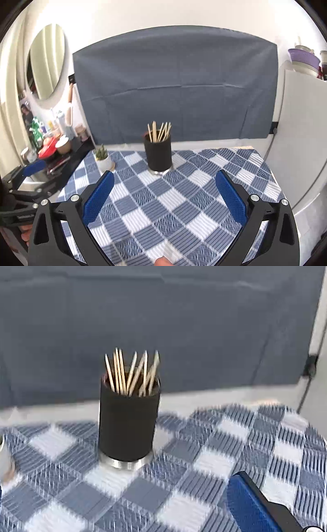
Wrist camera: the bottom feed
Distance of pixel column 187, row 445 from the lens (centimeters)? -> around 60.8 cm
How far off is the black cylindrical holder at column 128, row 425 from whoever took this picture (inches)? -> around 18.6 in
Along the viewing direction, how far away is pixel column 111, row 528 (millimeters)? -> around 401 mm
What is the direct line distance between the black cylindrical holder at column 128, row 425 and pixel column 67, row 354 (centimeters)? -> around 24.4 cm
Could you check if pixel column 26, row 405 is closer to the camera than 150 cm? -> yep
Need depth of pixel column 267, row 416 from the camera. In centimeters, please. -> around 75.5 cm
